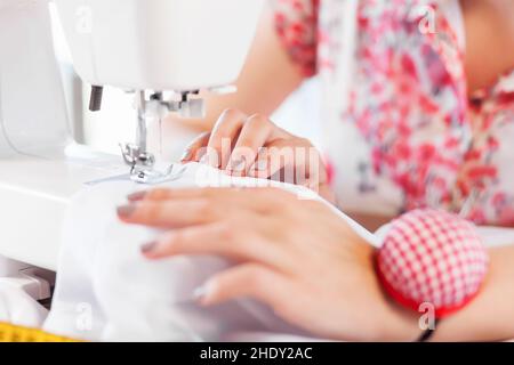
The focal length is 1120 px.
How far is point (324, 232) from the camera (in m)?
0.655
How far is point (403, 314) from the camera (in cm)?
64.7
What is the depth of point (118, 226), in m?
0.653
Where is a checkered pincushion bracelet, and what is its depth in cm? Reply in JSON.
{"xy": [432, 262], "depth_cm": 63.1}
